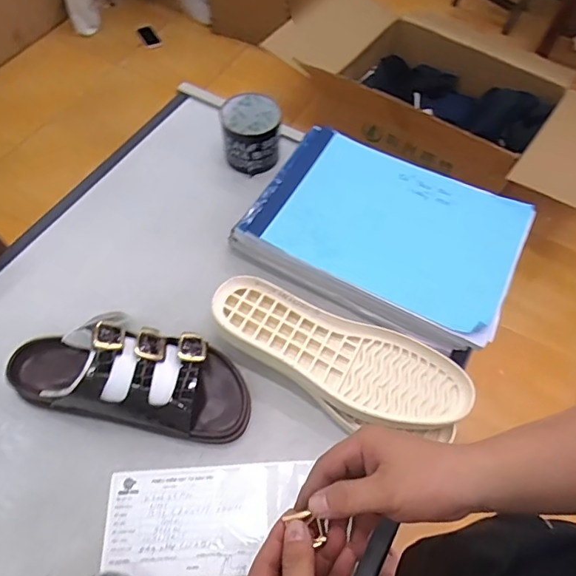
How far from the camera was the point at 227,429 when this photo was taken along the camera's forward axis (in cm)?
48.3

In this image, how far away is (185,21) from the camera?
6.216 feet

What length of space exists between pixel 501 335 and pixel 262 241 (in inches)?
40.53

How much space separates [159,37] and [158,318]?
5.514 feet

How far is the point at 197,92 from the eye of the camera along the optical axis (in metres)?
0.740

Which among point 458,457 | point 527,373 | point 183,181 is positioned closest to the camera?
point 458,457

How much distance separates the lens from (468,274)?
0.557 m

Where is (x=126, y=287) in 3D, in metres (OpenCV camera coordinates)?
(-0.203, -0.001, 0.602)

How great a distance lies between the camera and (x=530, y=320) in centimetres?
136.3

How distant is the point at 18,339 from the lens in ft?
1.780

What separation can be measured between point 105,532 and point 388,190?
0.493 meters

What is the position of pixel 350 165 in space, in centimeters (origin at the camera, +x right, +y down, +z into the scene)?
(8.3, -16.1, 63.0)

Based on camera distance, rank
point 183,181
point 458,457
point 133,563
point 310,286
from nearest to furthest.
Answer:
point 458,457 < point 133,563 < point 310,286 < point 183,181

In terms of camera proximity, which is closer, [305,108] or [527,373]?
[527,373]

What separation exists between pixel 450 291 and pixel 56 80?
6.163 feet

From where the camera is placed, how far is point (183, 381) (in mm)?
484

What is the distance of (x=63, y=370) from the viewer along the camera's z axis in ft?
1.660

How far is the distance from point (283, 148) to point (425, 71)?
1.219 m

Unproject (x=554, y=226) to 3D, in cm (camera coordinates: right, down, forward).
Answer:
(84.8, -19.5, 152.4)

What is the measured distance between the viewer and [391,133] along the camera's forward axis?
145.2 centimetres

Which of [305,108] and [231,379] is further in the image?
[305,108]

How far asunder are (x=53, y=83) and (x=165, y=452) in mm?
1839

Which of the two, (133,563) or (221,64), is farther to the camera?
(221,64)
